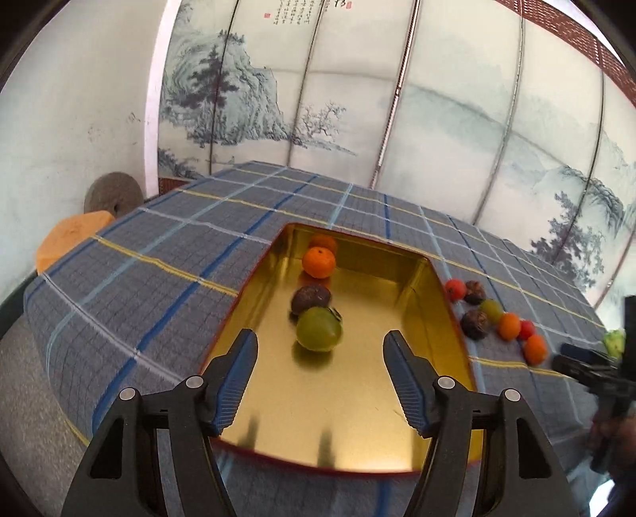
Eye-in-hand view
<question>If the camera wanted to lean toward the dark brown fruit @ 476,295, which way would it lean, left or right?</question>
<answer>Right.</answer>
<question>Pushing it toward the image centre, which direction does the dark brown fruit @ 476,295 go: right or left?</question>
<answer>Left.</answer>
